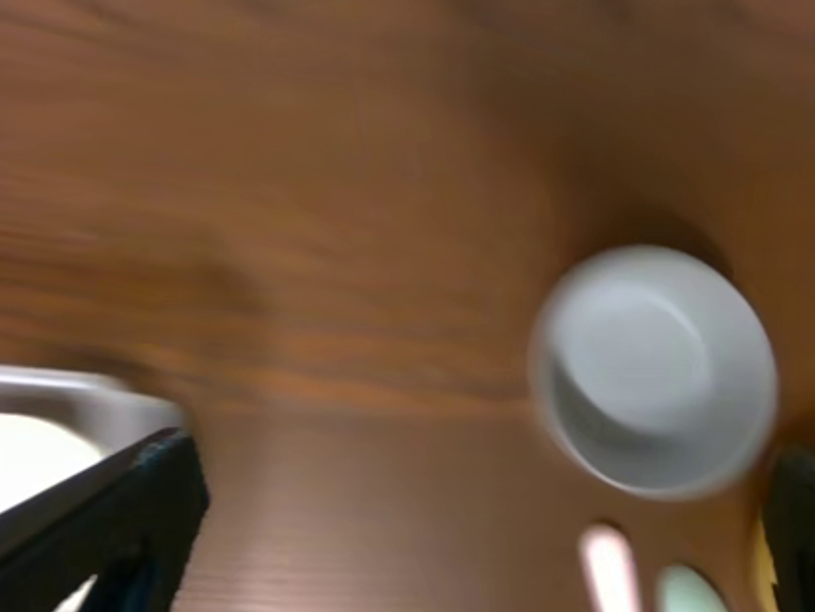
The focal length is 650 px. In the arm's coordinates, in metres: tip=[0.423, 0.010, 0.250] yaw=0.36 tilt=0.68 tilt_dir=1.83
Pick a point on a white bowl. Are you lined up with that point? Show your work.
White bowl: at (652, 362)
Going straight down, the gripper lands at: (438, 437)
Offset right in the picture ≈ 0.120 m
Offset up in the picture ≈ 0.040 m
Picture right, in the arm's axes = (cos(yaw), sin(yaw)) = (cos(0.36), sin(0.36)) = (0.936, 0.352)
Picture up, in the arm's axes = (-sin(yaw), cos(yaw)) = (-0.352, 0.936)
Move = offset right * picture right + offset up * picture up = 0.120 * (0.936, 0.352) + 0.040 * (-0.352, 0.936) = (0.098, 0.080) m
Target = tip + move = (0.423, 0.010) + (0.098, 0.080) = (0.521, 0.090) m
Distance to move = sqrt(0.098^2 + 0.080^2) = 0.127 m
Lined up (within 0.02 m)? 0.127 >= 0.02, so no
